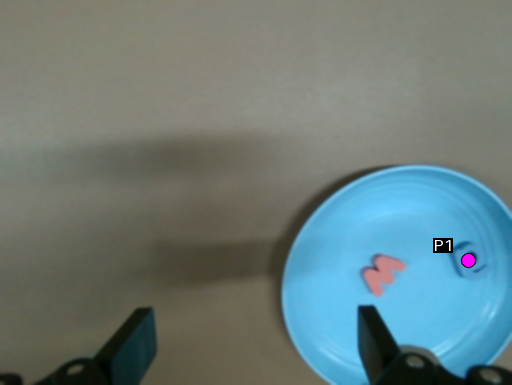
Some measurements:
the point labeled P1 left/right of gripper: right
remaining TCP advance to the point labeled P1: 12.0 centimetres
